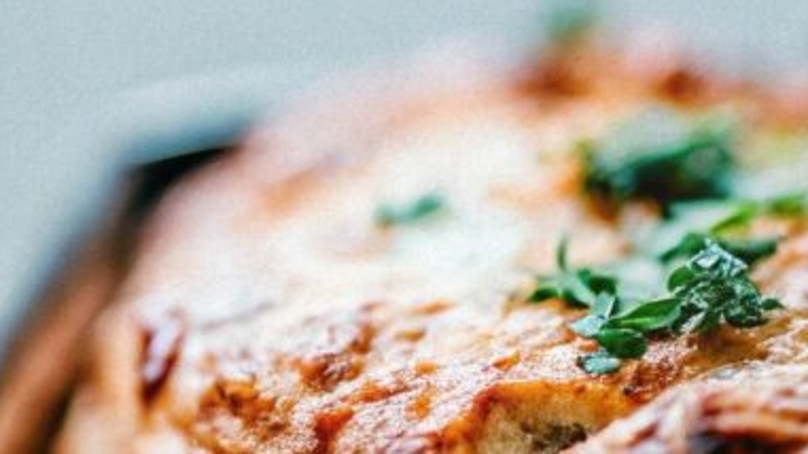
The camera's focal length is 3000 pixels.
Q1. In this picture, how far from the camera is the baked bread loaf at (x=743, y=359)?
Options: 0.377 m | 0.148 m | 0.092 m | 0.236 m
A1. 0.236 m

